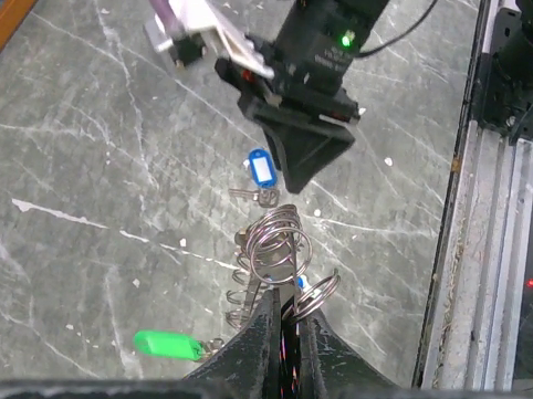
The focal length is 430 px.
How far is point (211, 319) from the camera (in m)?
0.413
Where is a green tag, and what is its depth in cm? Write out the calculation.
Pixel: (152, 342)
Endpoints: (134, 339), (202, 349)
Apparent size = √((202 - 134)² + (349 - 339)²) = 69 px
Physical size ≈ 6.4 cm
Depth = focal length · physical size / apparent size = 430 · 6.4 / 69 = 39.9 cm
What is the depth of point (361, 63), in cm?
53.6
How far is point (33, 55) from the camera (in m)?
0.487
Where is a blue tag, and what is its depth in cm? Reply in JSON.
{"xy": [260, 159], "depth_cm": 47.1}
